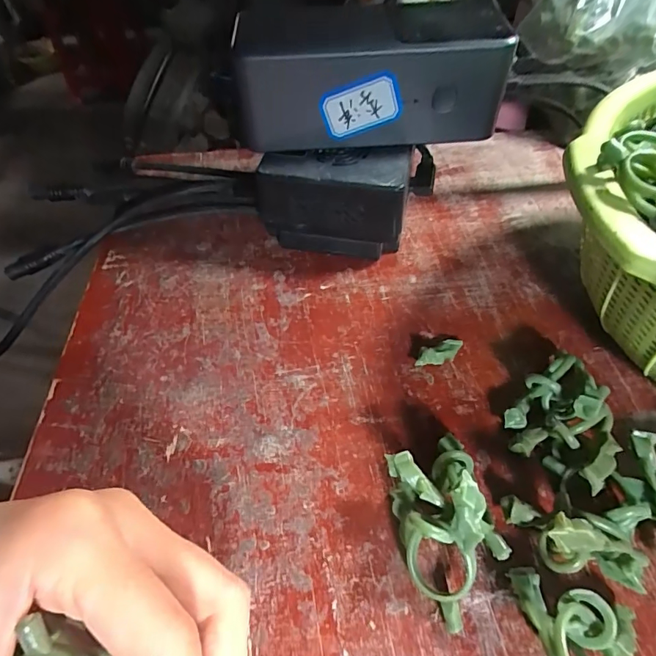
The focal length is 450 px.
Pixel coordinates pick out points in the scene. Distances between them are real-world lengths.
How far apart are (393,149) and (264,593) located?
20.7 cm

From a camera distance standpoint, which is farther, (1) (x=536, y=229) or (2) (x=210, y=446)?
(1) (x=536, y=229)

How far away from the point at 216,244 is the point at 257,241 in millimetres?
24

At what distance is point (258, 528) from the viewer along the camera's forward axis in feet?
0.555

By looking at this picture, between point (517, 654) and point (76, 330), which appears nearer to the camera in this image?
point (517, 654)

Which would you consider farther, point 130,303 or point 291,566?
point 130,303

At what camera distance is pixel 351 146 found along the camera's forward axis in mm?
231

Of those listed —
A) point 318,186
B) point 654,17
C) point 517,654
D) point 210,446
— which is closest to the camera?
point 517,654

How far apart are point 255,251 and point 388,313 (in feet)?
0.291

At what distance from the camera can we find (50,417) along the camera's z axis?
0.201 meters

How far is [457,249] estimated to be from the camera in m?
0.257

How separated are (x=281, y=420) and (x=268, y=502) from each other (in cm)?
3.5

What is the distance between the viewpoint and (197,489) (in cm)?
17.9

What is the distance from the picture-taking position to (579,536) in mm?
133

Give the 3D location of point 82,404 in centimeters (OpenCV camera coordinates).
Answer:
(-11.1, 3.5, 20.3)

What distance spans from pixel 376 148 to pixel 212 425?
0.159m

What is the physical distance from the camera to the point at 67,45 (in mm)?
2170

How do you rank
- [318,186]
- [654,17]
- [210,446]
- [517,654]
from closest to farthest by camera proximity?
[517,654] → [210,446] → [318,186] → [654,17]

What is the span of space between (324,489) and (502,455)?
0.242 feet

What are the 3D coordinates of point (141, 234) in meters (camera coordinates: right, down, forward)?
(-0.112, -0.056, 0.269)

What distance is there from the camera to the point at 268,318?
0.759 ft

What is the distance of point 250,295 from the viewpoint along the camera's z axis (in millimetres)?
241

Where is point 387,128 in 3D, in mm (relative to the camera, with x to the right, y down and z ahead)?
(30, -99, 223)
